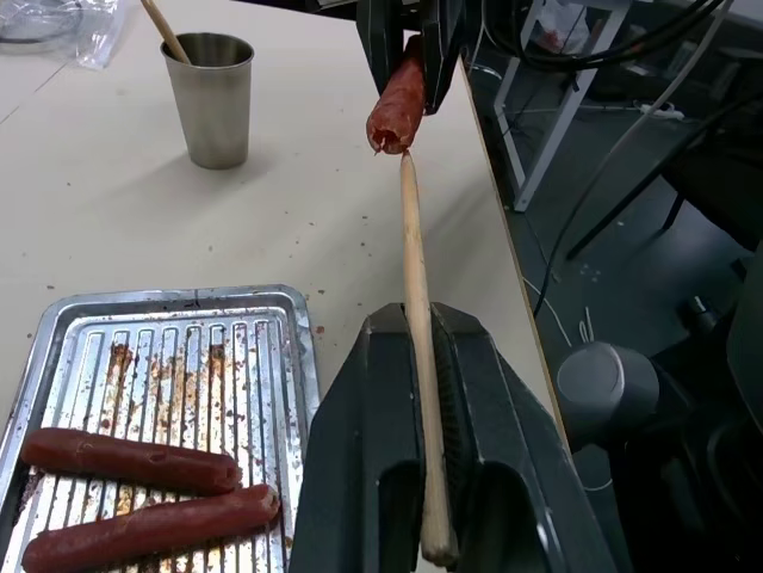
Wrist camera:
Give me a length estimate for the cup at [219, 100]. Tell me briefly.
Around 9.7cm, longest side.
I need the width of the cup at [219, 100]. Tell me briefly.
About 5.1cm.
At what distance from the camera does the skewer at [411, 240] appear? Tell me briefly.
Roughly 10.8cm from the viewpoint.
